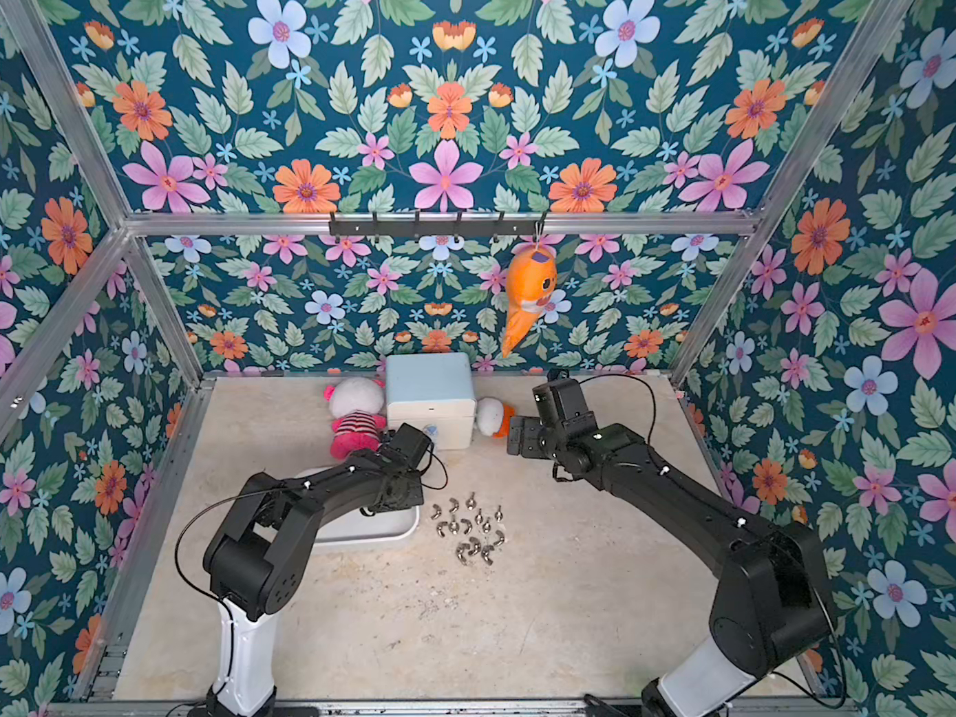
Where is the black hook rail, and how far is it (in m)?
(500, 228), 0.934 m
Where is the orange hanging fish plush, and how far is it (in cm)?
(533, 267), 93.5 cm
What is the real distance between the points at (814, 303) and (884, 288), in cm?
11.8
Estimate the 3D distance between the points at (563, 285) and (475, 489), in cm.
47.7
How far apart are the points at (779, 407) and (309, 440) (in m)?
0.923
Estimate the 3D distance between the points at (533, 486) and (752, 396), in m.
0.468
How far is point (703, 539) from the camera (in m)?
0.507
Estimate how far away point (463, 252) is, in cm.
102.4
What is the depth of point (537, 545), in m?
0.956
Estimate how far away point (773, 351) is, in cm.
95.2
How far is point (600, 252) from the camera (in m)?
1.018
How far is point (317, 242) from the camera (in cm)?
99.7
